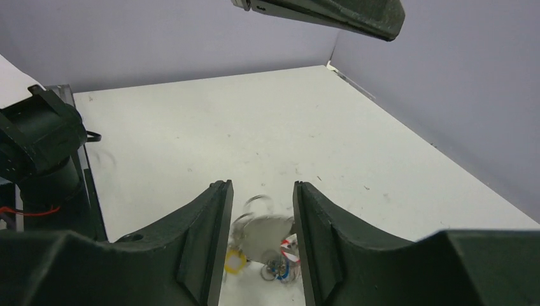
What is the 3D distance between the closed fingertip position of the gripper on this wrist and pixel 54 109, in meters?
0.29

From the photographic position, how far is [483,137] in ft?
2.03

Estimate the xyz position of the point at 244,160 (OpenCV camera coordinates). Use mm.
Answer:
(-44, 14, 511)

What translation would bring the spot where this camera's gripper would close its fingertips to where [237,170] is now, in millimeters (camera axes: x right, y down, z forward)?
(-50, 13, 338)

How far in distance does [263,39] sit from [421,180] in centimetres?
52.4

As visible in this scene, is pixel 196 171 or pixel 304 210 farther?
pixel 196 171

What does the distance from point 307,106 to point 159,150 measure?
37.8cm

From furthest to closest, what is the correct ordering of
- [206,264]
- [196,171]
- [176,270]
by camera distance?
[196,171] → [206,264] → [176,270]

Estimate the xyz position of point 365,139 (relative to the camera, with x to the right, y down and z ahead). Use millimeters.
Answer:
(227, -31, 642)

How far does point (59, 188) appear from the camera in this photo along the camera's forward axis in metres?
0.35

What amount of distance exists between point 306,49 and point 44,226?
772mm

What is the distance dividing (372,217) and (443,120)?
1.267 ft

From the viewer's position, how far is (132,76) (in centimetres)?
62.1

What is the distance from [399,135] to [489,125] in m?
0.18

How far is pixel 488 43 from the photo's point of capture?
0.57m

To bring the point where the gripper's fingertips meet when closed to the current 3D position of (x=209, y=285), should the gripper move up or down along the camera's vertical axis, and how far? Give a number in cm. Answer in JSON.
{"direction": "down", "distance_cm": 2.7}

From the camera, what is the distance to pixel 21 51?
0.49 metres

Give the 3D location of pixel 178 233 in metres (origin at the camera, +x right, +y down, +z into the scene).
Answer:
(-0.025, 0.023, 0.077)

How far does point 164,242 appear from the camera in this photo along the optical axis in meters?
0.07

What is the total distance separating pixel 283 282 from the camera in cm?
35.5

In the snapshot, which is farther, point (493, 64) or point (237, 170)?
point (493, 64)

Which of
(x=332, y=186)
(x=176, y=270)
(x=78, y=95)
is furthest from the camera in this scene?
(x=78, y=95)

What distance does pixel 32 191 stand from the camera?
0.33m

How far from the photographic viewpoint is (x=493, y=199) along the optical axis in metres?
0.57

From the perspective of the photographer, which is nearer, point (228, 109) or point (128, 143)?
point (128, 143)

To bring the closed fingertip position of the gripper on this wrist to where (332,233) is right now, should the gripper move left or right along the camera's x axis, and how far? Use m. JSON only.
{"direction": "right", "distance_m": 0.021}

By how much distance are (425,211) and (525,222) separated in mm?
220
